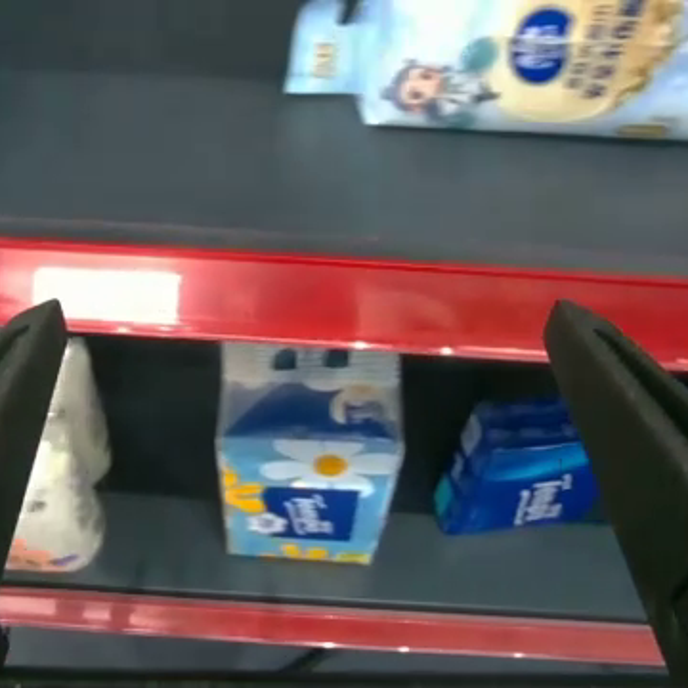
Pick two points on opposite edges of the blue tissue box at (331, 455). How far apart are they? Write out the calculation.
True span: about 12.5 cm
Edge pixels: (216, 448), (399, 460)
Span in pixels = sqrt((399 - 216)^2 + (460 - 448)^2) = 183 px
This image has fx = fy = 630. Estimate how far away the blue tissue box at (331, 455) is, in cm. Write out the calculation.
Depth = focal length * true span / span in pixels = 630 * 12.5 / 183 = 43.0 cm
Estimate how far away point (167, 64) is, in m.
0.34
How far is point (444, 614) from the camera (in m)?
0.53
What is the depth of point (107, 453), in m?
0.60
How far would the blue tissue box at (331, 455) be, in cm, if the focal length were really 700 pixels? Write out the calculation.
Depth = focal length * true span / span in pixels = 700 * 12.5 / 183 = 47.8 cm
